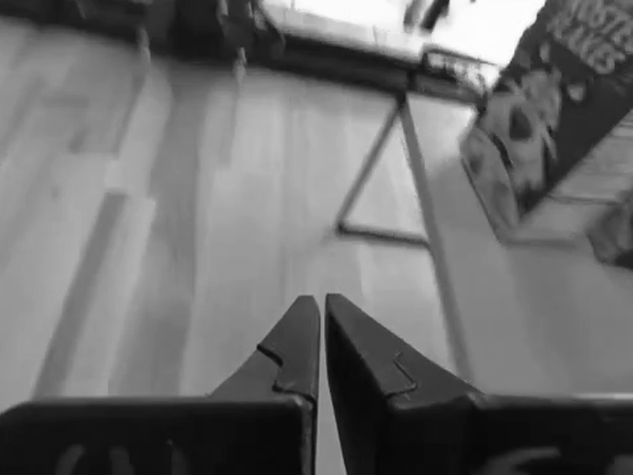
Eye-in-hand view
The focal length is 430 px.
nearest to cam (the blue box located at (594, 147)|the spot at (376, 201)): the blue box located at (594, 147)
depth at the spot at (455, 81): 57.7 centimeters
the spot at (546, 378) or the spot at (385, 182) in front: the spot at (546, 378)
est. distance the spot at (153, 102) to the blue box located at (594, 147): 39.0 centimeters
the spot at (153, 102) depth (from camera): 42.9 centimeters
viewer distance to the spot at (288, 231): 37.9 centimeters
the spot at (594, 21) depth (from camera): 17.3 centimeters
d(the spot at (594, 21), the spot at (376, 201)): 26.6 centimeters
